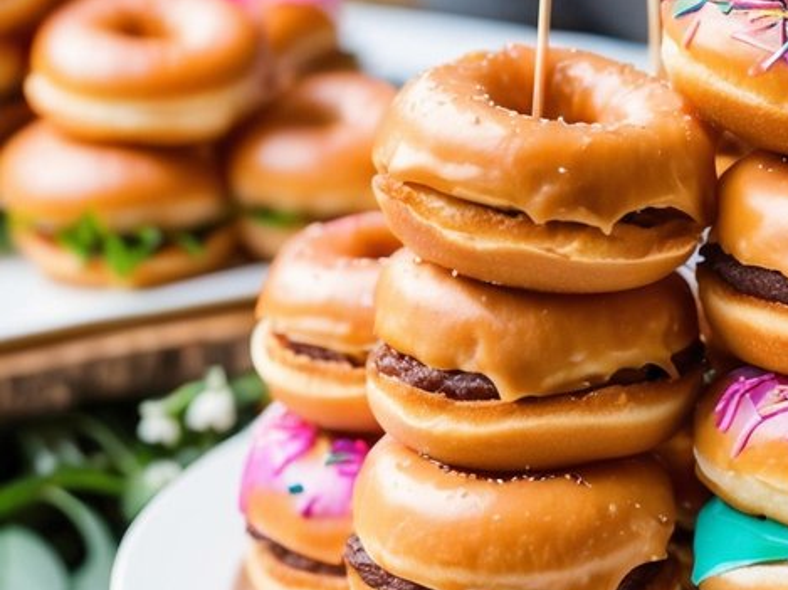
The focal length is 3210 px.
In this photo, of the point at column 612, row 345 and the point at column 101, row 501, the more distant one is the point at column 101, row 501.
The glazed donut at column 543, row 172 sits 0.779 meters from the camera.
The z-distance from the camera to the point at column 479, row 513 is 0.790 meters.
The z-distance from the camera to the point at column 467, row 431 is 0.796 meters.
